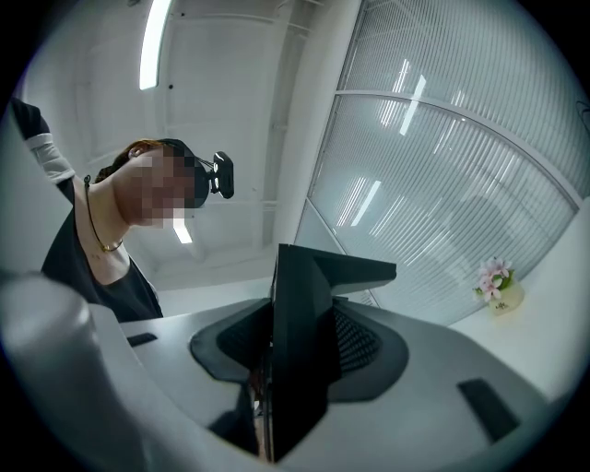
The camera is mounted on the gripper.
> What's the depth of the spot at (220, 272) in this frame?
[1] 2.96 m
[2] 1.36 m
[1] 2.96 m
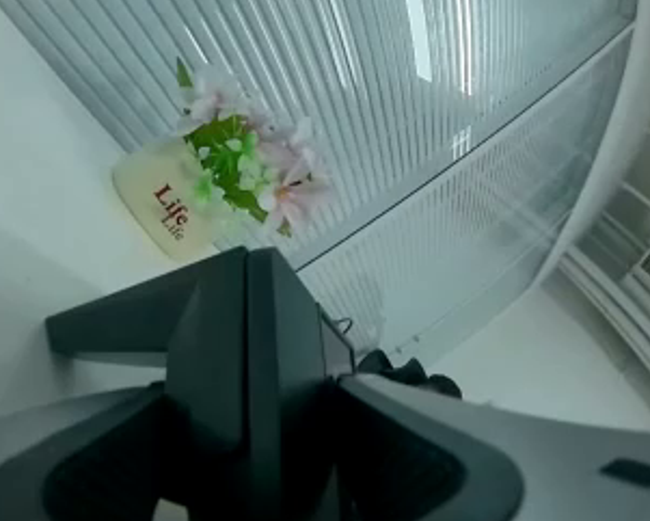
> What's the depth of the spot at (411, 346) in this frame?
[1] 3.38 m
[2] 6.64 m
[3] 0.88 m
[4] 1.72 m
[4] 1.72 m
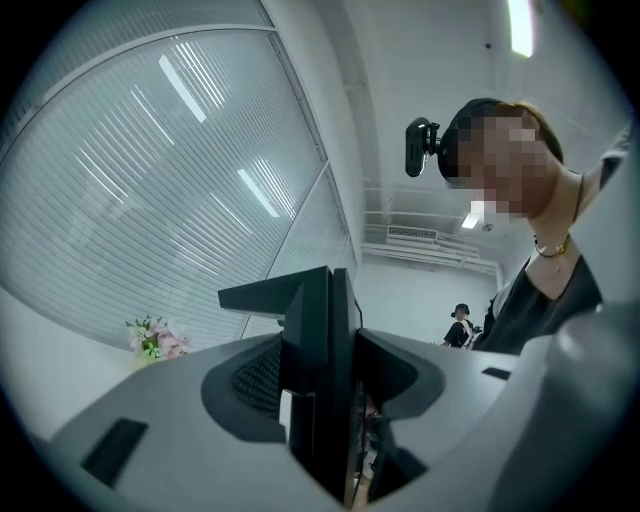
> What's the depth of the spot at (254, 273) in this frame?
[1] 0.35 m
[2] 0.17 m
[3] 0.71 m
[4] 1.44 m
[3] 0.71 m
